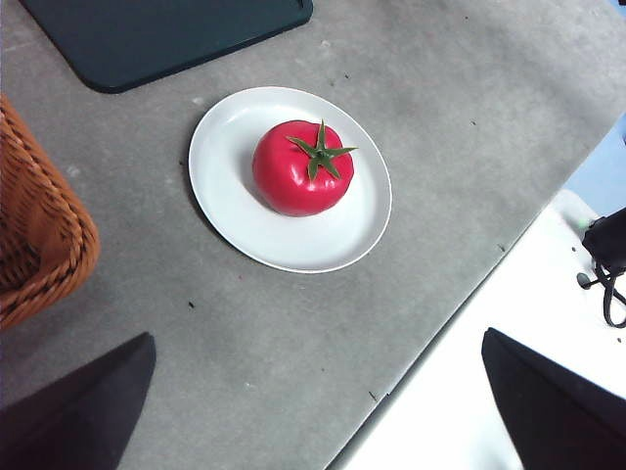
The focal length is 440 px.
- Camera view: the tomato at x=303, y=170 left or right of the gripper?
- left
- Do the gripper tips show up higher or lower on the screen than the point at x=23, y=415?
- higher
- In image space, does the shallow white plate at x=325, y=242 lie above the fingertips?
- yes
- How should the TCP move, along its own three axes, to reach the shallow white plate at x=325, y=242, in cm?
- 0.3cm to the right / 7.3cm down / 26.3cm forward
